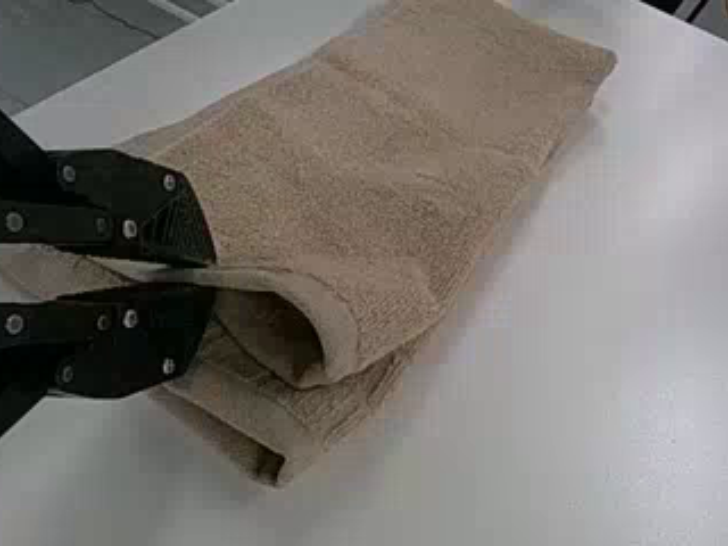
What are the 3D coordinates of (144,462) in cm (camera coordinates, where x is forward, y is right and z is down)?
(17.1, -7.5, 6.5)

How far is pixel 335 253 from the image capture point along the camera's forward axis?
0.232m

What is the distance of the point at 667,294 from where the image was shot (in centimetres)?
28.9

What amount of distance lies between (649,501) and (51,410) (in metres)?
0.239

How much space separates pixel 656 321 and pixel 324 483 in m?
0.208

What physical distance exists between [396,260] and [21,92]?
157.7 cm

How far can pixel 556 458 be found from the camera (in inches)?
8.18

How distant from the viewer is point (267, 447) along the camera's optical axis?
0.591 feet

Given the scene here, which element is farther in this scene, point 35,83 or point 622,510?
point 35,83

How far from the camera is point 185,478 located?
0.171 metres

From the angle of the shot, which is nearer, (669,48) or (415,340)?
(415,340)

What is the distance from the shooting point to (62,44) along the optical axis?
1538 millimetres

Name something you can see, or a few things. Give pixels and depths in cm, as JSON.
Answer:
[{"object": "brown towel", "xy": [383, 146], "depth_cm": 28.8}]

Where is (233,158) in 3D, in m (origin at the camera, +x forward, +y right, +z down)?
(0.257, -0.067, -0.059)

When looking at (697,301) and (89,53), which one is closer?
(697,301)

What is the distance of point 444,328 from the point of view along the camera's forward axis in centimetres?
23.6

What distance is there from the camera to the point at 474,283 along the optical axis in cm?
25.8

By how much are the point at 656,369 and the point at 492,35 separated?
0.934 feet
